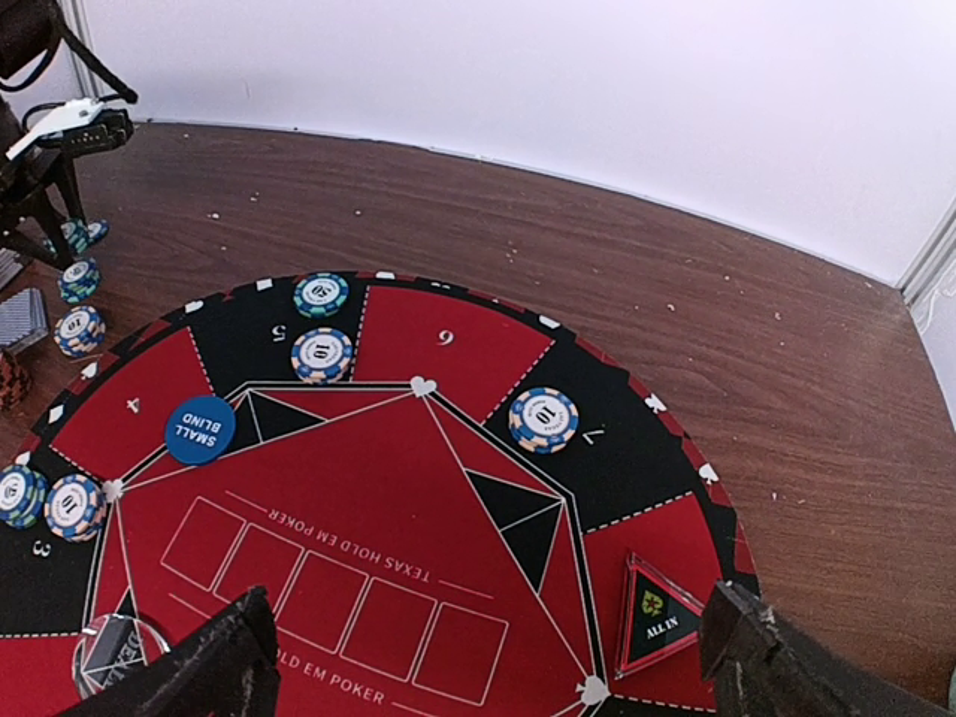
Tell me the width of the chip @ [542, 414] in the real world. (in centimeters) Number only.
4.1
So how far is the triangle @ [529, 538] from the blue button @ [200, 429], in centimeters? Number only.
20.3
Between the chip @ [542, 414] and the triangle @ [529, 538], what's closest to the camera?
triangle
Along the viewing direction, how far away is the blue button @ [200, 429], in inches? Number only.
10.7
